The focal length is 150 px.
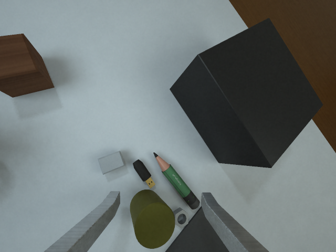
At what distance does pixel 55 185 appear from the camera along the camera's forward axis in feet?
0.550

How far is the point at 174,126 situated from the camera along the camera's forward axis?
22.5 centimetres

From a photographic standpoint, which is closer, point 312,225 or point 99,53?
point 99,53

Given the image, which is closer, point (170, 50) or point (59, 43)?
point (59, 43)

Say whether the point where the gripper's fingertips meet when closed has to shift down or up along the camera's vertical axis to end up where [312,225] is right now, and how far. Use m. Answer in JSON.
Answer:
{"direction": "down", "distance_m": 0.113}

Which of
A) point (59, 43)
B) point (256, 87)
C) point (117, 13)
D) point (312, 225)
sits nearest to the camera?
point (256, 87)

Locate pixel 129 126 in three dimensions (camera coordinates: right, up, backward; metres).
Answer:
(-0.054, -0.001, -0.204)

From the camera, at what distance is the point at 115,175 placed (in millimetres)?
188

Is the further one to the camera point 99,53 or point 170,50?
point 170,50

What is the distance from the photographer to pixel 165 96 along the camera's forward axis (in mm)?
229

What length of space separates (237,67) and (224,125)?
2.59 inches

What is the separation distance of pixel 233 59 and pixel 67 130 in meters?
0.210

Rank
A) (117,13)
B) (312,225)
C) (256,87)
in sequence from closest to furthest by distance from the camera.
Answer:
(256,87), (117,13), (312,225)

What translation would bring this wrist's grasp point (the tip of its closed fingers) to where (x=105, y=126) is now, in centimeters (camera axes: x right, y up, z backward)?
(-7.5, 7.3, -4.1)

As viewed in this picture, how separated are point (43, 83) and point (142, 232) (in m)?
0.188

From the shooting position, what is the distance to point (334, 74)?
1.562 meters

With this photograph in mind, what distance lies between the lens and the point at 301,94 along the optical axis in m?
0.194

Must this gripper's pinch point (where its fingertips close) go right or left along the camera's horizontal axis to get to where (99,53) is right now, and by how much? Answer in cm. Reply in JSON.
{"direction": "left", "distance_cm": 8.9}

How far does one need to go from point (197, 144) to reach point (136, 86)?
127mm

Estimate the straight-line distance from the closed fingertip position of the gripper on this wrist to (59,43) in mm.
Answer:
230

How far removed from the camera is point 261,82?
173mm

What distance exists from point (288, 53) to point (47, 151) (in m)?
0.327

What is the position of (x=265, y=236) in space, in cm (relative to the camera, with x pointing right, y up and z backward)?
(16.0, -18.0, -24.4)

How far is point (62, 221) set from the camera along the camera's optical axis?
164 millimetres

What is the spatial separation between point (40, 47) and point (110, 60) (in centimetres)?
8.1

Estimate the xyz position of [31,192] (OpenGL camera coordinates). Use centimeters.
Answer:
(-14.6, -7.1, -16.0)

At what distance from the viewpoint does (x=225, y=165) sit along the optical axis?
0.794 ft
